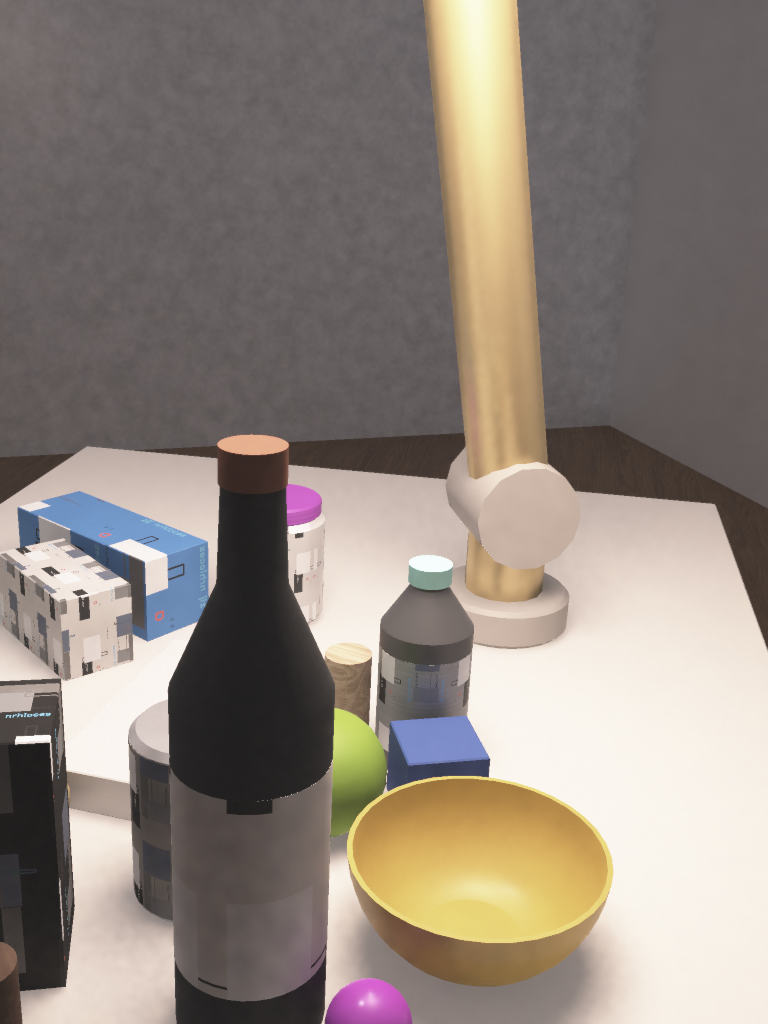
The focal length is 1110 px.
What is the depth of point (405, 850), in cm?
65.9
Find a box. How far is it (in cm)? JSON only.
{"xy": [66, 608], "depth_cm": 86.4}
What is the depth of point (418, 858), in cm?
66.2
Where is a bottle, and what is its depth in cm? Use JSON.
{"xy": [423, 650], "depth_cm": 74.2}
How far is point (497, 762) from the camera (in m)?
0.80
